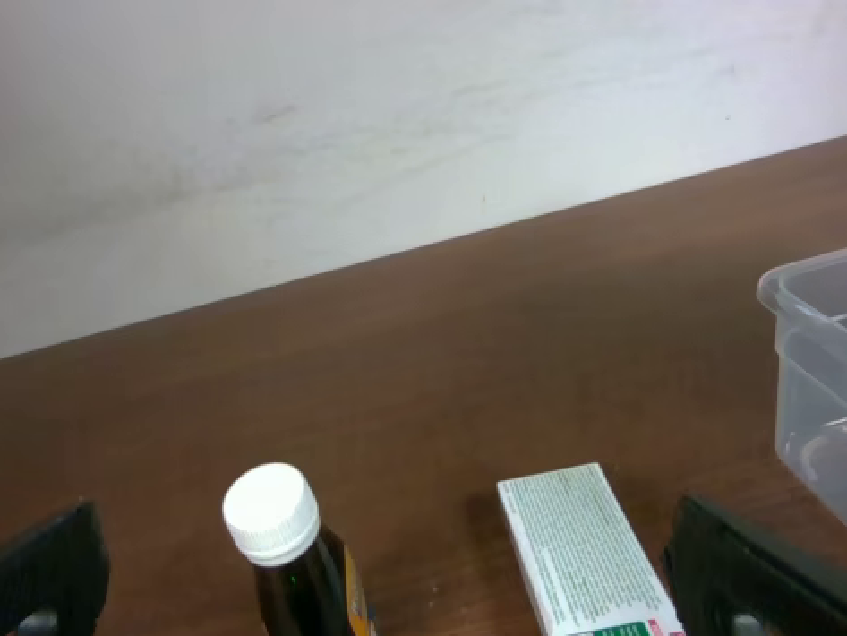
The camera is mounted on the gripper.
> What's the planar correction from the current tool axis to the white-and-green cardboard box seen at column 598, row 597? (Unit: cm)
Right: 8.3 cm, then down: 12.6 cm
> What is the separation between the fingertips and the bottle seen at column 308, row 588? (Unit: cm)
Approx. 10.5 cm
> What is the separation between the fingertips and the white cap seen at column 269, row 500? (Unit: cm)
Approx. 8.8 cm
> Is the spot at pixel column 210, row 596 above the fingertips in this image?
No
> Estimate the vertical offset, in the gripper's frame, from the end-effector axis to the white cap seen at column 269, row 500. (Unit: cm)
Down: 5.2 cm
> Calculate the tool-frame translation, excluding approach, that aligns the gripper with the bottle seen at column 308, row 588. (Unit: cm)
Left: 2.6 cm, then down: 8.4 cm
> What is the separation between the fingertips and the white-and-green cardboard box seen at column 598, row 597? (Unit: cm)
Approx. 17.4 cm
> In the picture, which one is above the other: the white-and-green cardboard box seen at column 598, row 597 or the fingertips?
The fingertips
